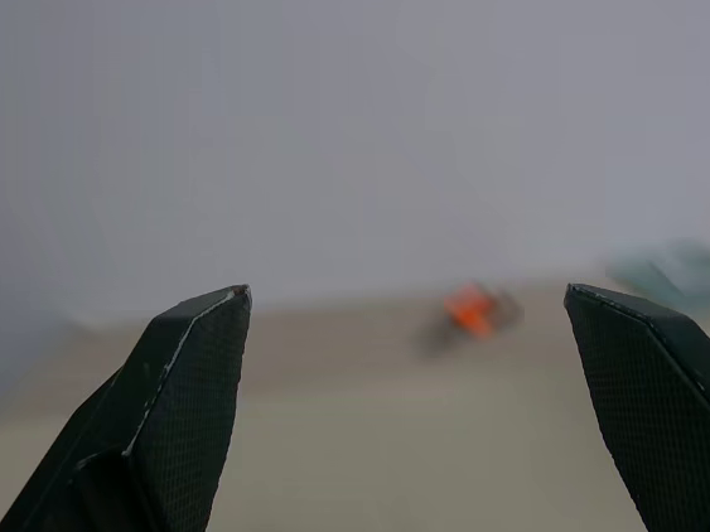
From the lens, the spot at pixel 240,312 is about 9.7 centimeters away.
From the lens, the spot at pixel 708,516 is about 6.1 centimeters away.
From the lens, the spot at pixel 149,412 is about 6.1 centimeters away.
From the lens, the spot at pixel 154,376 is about 6.5 centimeters away.
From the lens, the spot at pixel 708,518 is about 6.1 centimeters away.
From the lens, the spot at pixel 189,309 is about 8.2 centimeters away.
